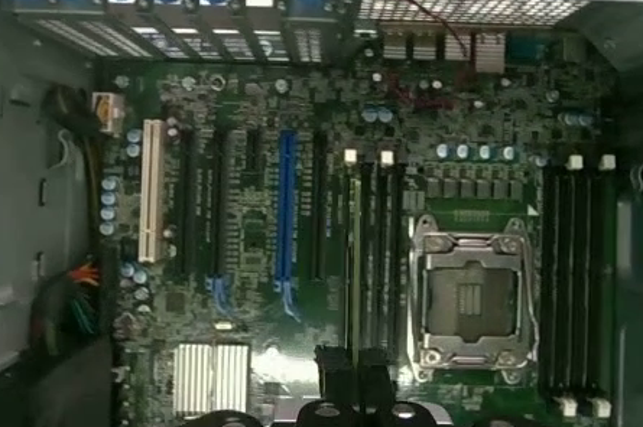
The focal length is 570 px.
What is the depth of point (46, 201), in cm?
30.3
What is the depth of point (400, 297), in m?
0.352
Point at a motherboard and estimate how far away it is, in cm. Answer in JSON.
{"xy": [411, 209], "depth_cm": 35.6}
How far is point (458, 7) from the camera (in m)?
0.295
